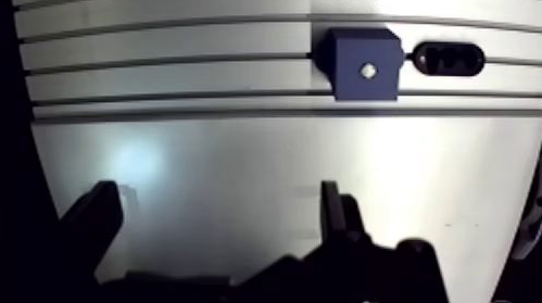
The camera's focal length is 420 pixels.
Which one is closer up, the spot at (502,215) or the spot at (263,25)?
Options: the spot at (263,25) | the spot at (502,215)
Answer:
the spot at (263,25)
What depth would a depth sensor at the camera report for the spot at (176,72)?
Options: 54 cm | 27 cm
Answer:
54 cm
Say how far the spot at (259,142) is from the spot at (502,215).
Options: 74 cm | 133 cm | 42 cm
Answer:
42 cm
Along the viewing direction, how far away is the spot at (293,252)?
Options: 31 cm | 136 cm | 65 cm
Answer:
65 cm
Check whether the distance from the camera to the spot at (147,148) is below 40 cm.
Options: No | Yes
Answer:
No
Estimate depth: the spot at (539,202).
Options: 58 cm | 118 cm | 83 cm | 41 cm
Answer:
58 cm
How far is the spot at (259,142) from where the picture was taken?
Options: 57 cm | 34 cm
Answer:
57 cm
